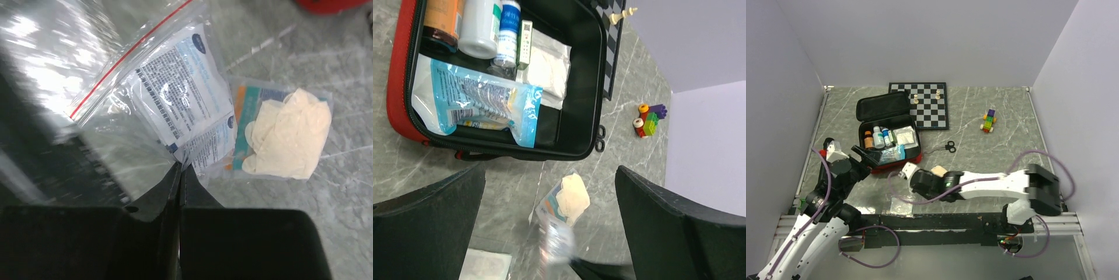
Input: Compared with the jaws, is the blue pouch seen at <481, 102> on the left or the right?
A) right
B) left
Output: B
Input: Still short of the blue pouch seen at <481, 102> after the jaws advance 300 millimetres straight ahead?
A) Yes
B) No
Output: B
